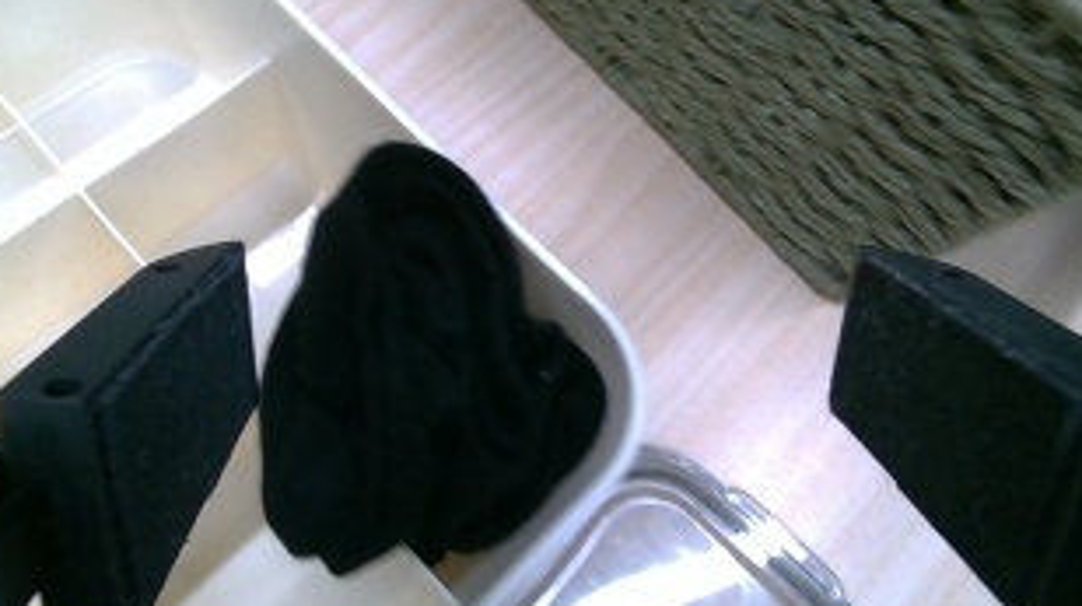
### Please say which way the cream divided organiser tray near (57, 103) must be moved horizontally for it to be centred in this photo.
Right

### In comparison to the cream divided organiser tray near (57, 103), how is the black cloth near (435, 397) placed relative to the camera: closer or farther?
Closer

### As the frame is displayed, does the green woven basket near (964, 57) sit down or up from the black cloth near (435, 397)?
Up

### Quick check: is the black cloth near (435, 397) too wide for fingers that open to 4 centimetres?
Yes

